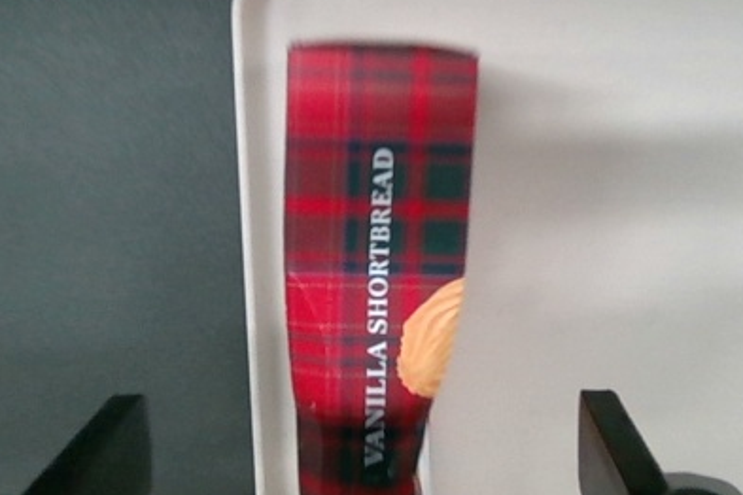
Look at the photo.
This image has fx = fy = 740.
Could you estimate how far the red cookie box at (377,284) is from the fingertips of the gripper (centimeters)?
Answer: 3.0 cm.
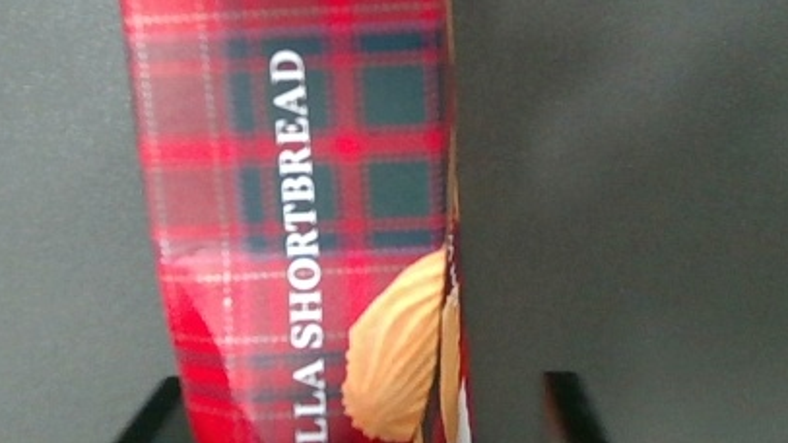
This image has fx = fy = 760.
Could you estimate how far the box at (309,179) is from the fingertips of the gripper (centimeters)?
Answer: 8.9 cm.
